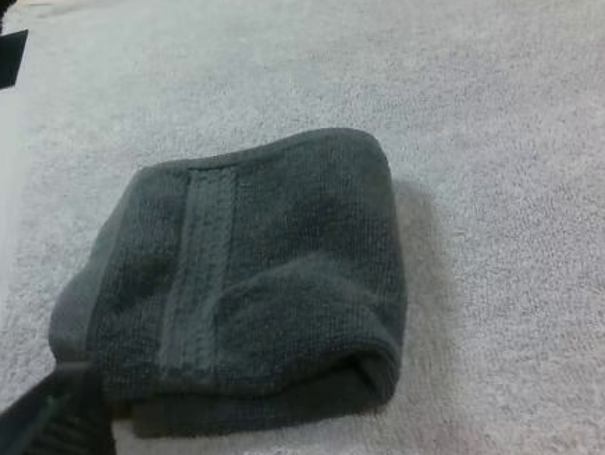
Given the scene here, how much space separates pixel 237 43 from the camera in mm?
577

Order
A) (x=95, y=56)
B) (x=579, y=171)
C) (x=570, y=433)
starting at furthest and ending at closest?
(x=95, y=56) → (x=579, y=171) → (x=570, y=433)

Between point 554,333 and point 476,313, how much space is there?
0.034 metres

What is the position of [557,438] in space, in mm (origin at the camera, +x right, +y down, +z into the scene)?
(96, 79, 321)

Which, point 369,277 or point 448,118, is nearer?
point 369,277

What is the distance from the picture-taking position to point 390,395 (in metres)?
0.349

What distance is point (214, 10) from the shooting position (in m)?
0.614

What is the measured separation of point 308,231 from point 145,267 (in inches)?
2.97

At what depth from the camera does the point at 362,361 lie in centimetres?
35.0

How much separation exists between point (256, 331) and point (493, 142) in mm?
182

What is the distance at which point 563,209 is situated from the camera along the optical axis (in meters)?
0.407

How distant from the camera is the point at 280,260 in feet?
1.239

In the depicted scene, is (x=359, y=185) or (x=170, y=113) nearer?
(x=359, y=185)

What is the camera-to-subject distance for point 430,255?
403mm

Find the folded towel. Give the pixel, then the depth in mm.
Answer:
[241,280], 375 mm

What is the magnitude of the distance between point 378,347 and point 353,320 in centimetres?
1.6

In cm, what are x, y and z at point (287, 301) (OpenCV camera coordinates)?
(-0.6, 3.0, 34.8)

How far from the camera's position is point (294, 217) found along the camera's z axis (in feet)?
1.274
